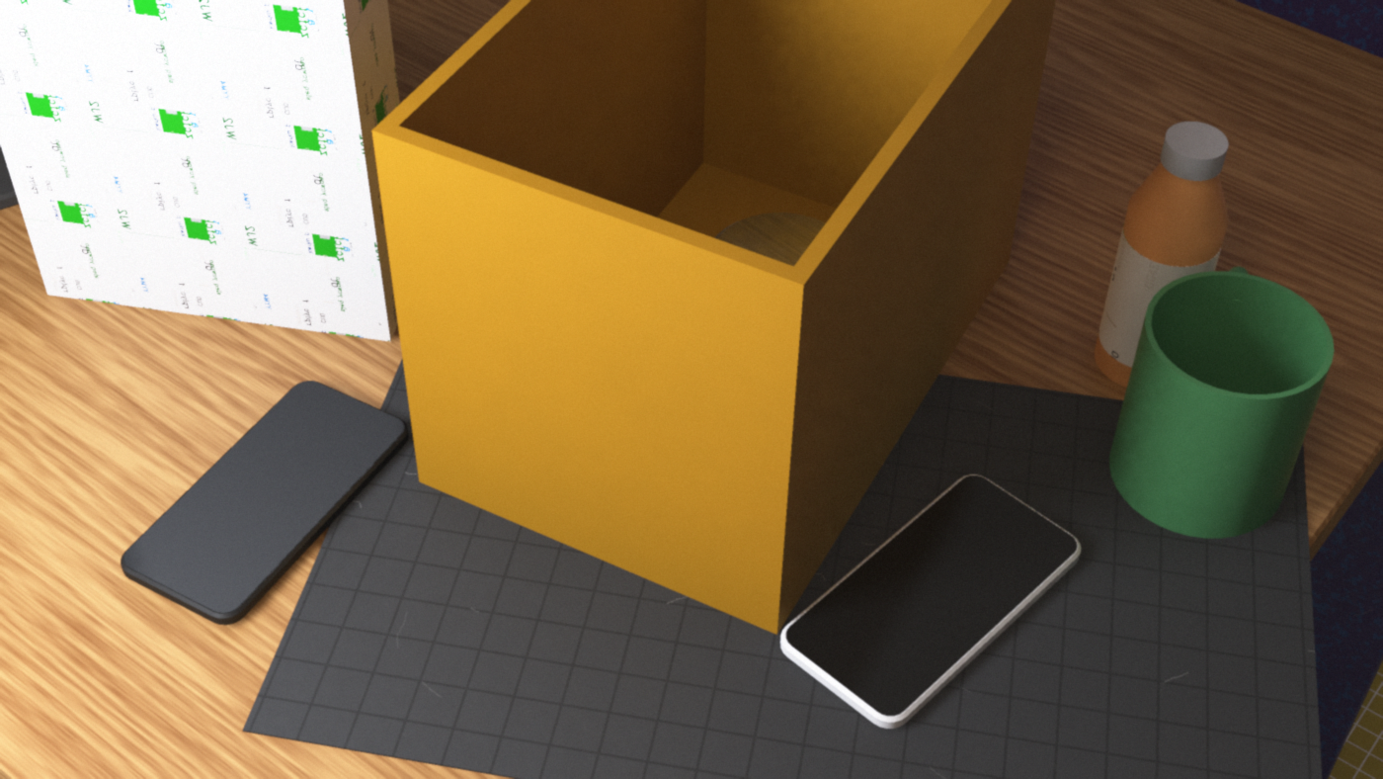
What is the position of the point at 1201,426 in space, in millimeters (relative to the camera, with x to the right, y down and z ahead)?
(237, 17, 868)

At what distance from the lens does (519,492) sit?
901 millimetres

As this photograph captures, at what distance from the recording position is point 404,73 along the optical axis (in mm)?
1181

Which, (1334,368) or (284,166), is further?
(1334,368)

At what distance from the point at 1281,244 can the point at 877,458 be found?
0.308 metres

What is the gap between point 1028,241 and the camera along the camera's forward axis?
107.5cm

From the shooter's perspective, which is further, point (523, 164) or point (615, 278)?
point (523, 164)

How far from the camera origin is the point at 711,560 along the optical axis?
86.0cm

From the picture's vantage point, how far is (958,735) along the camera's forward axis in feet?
2.740

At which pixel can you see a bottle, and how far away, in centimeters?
(1164, 237), 91.9 centimeters

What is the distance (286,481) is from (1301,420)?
49.0 centimetres

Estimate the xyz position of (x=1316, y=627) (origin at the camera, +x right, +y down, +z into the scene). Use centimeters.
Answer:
(51.5, 19.6, 153.9)

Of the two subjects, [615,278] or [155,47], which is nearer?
[615,278]

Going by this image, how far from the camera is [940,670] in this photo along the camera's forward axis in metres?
0.850

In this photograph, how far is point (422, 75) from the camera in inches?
46.45

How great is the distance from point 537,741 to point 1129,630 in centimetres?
28.2

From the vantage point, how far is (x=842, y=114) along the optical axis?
3.411ft

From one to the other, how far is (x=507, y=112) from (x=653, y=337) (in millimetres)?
155
